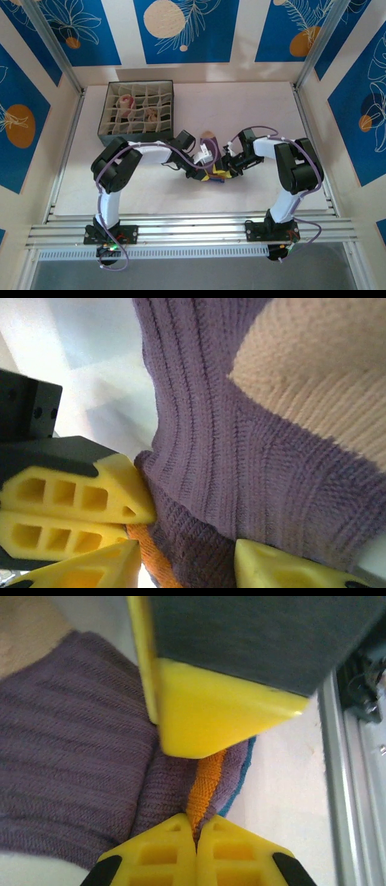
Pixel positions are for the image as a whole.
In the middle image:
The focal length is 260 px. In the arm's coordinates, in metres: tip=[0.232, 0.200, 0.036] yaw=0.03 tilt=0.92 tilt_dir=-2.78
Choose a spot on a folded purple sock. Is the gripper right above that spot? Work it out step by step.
Folded purple sock: at (273, 432)
Where the gripper would land: (193, 548)
Gap right in the image ~ 0.007 m
Gap up in the image ~ 0.048 m
Image right, in the arm's axes = (cos(yaw), sin(yaw)) = (cos(0.03), sin(0.03)) = (1.000, 0.030)
Image up, in the arm's axes = (-sin(yaw), cos(yaw)) = (-0.030, 1.000)
Move = gap right * image right + gap up * image up = 0.007 * (1.000, 0.030) + 0.048 * (-0.030, 1.000) = (0.006, 0.048) m
Goal = tip + move = (0.232, 0.200) + (0.006, 0.048) = (0.238, 0.248) m
Distance to move = sqrt(0.006**2 + 0.048**2) = 0.048 m
Lined up (within 0.02 m)? 0.048 >= 0.02, so no
